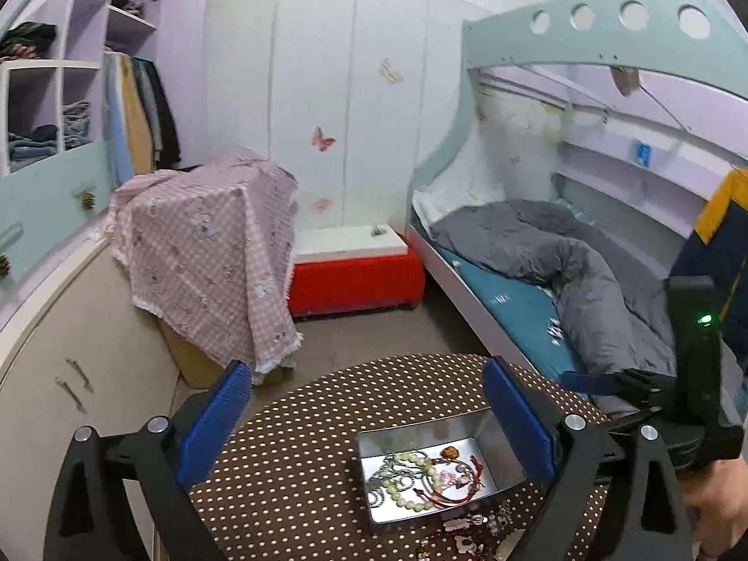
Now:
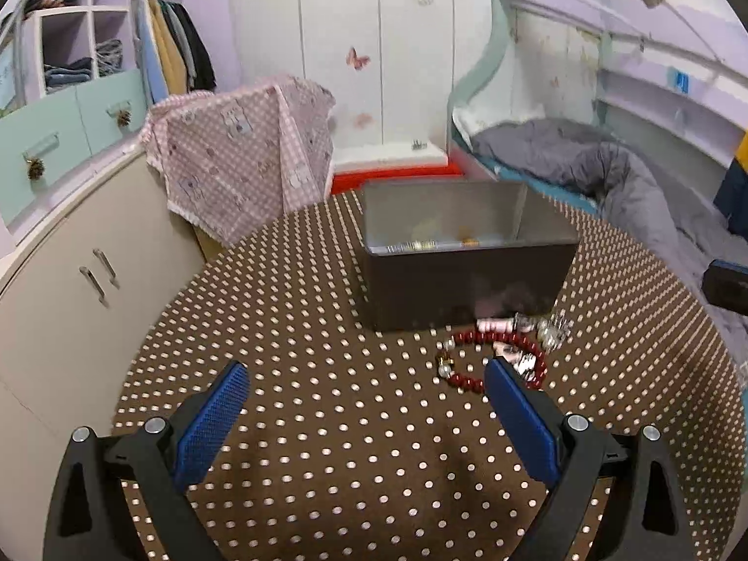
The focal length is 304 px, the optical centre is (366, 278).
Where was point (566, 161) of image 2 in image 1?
[526, 254]
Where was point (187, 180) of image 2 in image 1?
[151, 273]
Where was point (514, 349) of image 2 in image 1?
[469, 539]
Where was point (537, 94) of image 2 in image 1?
[498, 173]
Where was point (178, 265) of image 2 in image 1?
[144, 359]
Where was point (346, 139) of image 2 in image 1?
[307, 222]
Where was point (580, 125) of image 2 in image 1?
[538, 204]
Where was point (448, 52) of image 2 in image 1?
[413, 134]
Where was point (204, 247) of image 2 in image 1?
[168, 338]
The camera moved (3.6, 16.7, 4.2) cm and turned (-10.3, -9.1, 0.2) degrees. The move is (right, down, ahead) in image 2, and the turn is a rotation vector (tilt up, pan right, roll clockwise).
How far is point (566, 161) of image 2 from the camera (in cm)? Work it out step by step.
Same point in image 1: (526, 254)
Lens distortion: too large to triangulate
Depth ≈ 94.2 cm
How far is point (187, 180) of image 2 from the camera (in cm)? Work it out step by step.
Same point in image 1: (151, 273)
Lens distortion: too large to triangulate
Depth ≈ 85.3 cm
